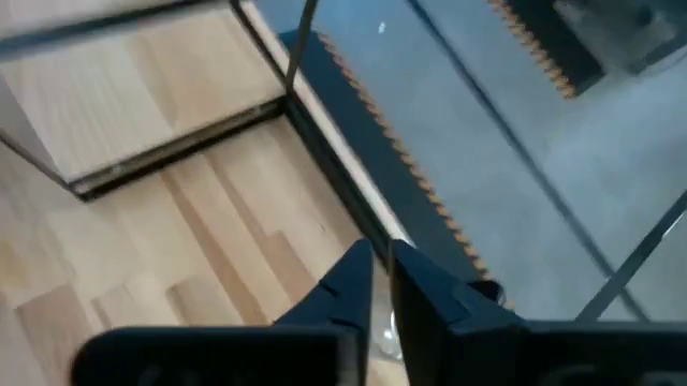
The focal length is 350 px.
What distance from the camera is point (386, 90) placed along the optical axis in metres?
1.55

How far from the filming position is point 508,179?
1599 mm

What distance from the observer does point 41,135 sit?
0.857 feet

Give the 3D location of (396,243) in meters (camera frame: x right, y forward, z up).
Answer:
(0.013, 0.099, -0.015)

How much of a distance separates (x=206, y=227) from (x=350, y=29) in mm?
1514

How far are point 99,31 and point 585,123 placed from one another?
223.3 cm

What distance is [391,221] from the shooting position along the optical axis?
1.216 ft

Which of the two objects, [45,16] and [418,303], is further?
[45,16]

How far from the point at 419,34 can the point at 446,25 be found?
0.658 ft

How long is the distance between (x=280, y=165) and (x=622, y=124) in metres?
2.37

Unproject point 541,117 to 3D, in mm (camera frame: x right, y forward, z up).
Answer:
(1003, 1815, 397)

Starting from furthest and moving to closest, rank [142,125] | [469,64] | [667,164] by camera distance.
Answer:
[667,164]
[469,64]
[142,125]

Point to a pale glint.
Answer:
(386, 340)

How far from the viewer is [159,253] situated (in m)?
0.30

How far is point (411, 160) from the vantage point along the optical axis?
1.47 m

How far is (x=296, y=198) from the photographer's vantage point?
356 millimetres

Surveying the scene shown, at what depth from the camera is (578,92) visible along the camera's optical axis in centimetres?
196.7

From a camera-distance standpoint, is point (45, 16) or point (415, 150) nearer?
point (45, 16)
